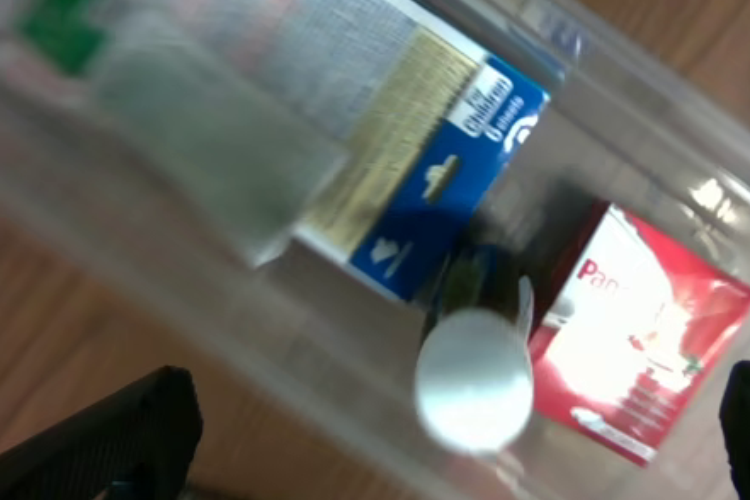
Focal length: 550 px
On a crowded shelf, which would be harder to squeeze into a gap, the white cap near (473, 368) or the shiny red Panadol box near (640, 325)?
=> the shiny red Panadol box
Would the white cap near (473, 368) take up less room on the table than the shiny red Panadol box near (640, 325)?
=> yes
